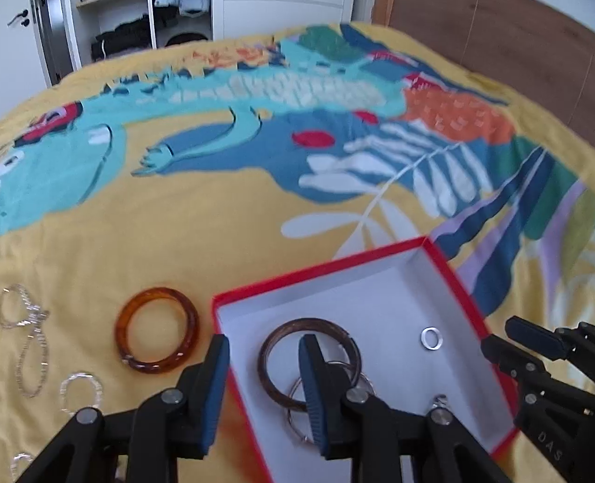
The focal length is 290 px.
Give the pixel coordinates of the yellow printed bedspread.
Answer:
(222, 215)

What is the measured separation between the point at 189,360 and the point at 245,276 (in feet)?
0.284

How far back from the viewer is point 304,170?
342 mm

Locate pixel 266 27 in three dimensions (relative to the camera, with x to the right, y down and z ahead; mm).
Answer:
(-115, -1063, 1122)

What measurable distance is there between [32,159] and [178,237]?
402 millimetres

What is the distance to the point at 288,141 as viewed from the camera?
1.277ft

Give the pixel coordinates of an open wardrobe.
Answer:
(129, 10)

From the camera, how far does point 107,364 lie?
17.7 cm

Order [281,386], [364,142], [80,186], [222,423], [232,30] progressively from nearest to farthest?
[222,423] < [281,386] < [80,186] < [364,142] < [232,30]

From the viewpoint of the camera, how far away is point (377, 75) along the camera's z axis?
61.3 centimetres

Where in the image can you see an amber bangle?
(157,294)

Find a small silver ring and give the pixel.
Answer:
[423,338]

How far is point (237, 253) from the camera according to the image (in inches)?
10.13

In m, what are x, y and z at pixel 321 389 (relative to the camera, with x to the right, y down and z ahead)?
(0.009, 0.047, 0.083)

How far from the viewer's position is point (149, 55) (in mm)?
736

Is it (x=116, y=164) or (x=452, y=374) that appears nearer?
(x=452, y=374)

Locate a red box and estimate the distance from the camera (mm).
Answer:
(318, 269), 219 mm

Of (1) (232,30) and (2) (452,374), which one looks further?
(1) (232,30)

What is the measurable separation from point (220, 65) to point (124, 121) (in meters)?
0.349

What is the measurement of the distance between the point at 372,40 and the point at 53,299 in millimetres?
986

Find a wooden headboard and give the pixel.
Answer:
(502, 24)

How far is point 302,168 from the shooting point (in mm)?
345

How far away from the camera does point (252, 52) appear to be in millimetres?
717
